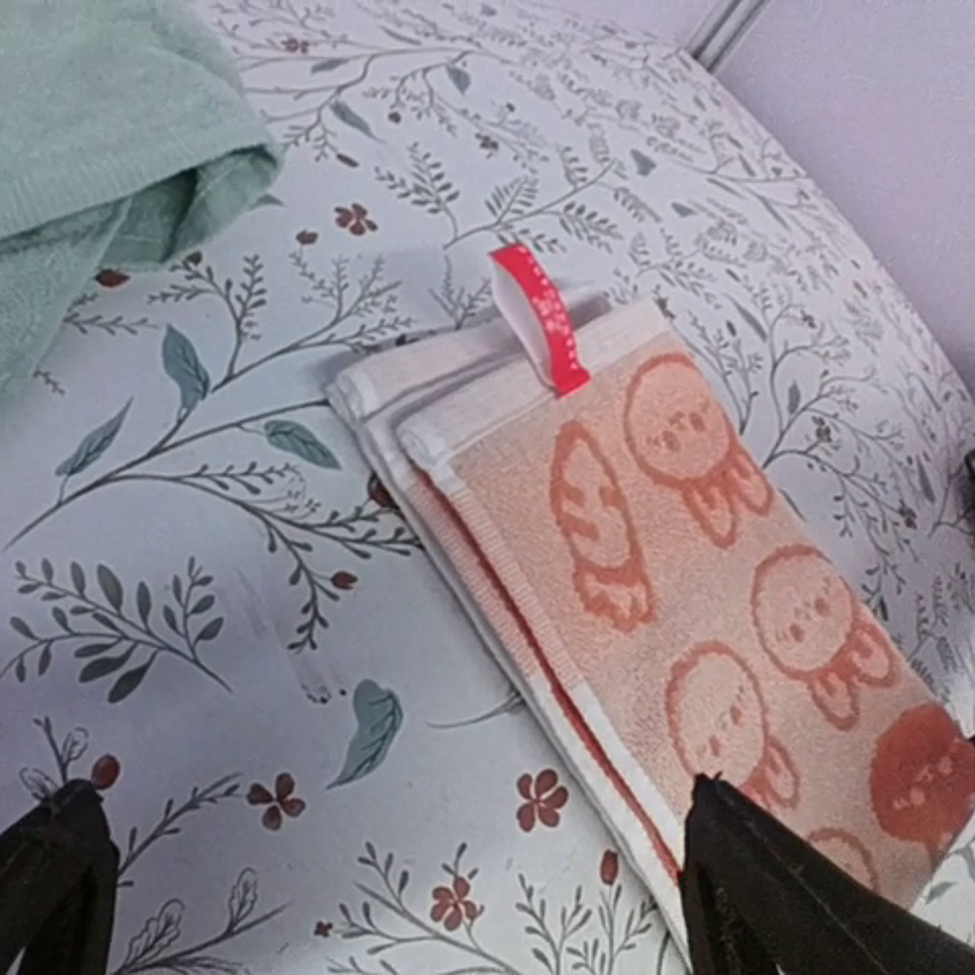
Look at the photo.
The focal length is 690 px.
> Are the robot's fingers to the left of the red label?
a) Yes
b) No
a)
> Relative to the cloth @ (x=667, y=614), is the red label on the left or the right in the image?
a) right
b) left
b)
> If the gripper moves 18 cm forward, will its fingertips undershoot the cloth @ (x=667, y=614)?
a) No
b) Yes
a)
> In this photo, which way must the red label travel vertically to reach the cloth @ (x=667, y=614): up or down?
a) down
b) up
a)
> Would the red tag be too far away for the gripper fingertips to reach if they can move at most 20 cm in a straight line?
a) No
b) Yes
a)
